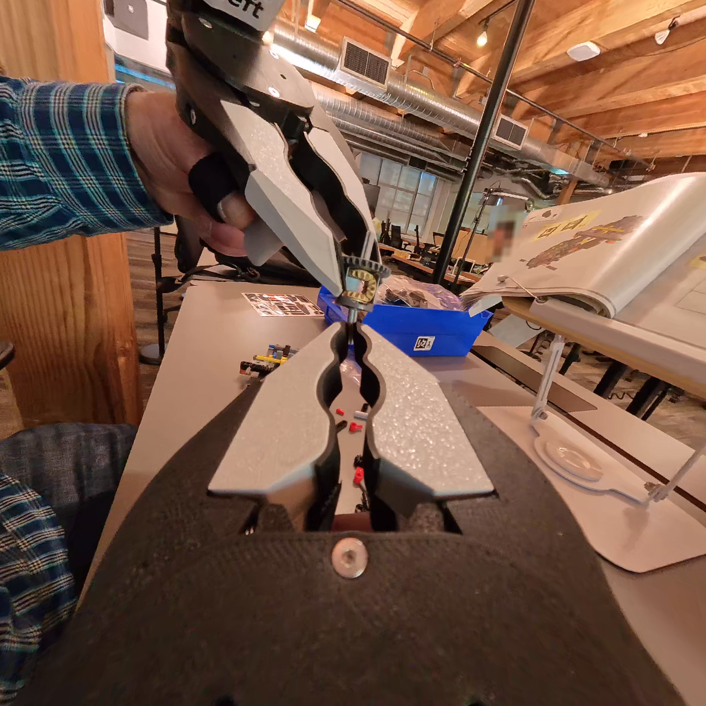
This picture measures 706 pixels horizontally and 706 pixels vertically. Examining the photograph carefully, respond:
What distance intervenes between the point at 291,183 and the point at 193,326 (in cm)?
42.9

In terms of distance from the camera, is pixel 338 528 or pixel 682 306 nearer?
pixel 338 528

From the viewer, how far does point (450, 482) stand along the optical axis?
6.5cm

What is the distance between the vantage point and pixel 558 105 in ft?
15.138

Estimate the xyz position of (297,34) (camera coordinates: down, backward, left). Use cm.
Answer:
(-379.5, -352.4, 66.3)

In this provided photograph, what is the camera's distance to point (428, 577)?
0.047 metres

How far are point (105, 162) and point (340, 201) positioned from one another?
0.156 m

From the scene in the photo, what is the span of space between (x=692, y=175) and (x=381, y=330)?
46.8 centimetres

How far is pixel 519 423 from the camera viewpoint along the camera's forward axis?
422 mm

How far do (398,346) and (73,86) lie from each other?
18.28 inches

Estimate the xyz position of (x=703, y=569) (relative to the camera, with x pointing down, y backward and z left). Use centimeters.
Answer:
(19.6, -26.8, -31.8)

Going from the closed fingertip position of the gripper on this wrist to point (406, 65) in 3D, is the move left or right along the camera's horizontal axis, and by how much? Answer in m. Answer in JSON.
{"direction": "right", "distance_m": 0.788}

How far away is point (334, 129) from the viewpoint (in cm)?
18.9

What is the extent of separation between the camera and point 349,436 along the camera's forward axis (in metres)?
0.330

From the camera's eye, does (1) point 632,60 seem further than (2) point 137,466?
Yes

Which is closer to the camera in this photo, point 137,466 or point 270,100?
point 270,100

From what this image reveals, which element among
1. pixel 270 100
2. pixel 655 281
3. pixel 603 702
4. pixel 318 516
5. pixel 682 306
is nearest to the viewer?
pixel 603 702

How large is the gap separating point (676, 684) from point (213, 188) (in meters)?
0.403

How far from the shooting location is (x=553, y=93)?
464.8 centimetres

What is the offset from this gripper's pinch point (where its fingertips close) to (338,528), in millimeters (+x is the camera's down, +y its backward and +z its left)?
(149, -74, 12)

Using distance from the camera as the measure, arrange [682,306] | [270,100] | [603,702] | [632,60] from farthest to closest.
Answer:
1. [632,60]
2. [682,306]
3. [270,100]
4. [603,702]

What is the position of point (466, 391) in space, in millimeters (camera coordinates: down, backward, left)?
(64, -488, -186)

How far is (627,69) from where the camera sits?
12.466 feet

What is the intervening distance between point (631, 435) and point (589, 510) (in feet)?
0.860

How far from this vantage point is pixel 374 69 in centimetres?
388.5

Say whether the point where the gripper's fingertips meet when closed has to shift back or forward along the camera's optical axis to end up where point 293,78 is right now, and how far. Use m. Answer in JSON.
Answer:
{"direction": "forward", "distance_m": 0.024}

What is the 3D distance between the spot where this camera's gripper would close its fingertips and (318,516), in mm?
159
